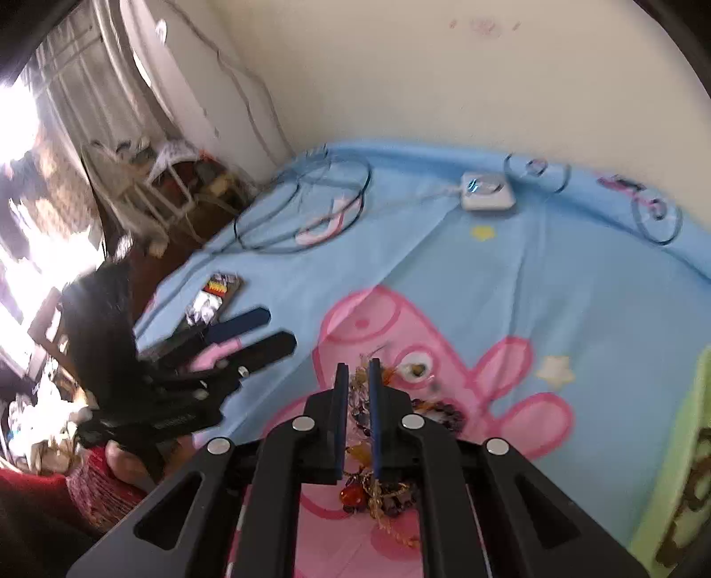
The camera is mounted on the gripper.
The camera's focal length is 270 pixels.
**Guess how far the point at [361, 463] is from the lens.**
approx. 15.5 centimeters

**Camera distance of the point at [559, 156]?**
approx. 22.2 centimeters

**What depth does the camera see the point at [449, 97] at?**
approx. 26.9 centimeters

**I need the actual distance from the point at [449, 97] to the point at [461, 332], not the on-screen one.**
approx. 30.4 centimeters

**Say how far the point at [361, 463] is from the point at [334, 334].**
approx. 11.2 centimeters

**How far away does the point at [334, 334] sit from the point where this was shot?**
approx. 23.3 centimeters

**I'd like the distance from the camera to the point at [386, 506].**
approx. 13.4 centimeters

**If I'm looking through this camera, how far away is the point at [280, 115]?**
approx. 52.5 centimeters

